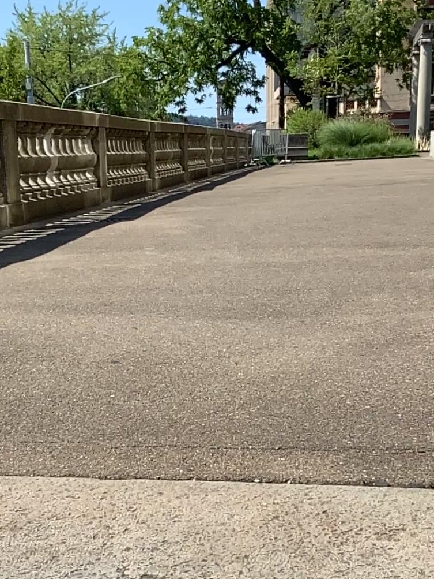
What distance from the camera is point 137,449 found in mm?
2001

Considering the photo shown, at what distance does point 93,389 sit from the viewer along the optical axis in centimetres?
255

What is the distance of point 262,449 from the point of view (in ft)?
6.54

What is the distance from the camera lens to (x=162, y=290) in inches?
170

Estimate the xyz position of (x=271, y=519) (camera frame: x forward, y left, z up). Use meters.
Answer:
(1.66, -0.10, -0.42)

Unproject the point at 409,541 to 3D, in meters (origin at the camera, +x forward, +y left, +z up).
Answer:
(1.57, -0.33, -0.43)

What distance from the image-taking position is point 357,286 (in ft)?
13.8

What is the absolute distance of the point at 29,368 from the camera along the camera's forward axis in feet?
9.29

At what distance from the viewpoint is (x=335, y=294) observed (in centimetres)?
402

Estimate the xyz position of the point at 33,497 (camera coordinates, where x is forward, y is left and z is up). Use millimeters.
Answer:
(1783, 361, -409)

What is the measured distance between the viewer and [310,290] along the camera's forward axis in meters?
4.14

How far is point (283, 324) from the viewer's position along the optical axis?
343 cm
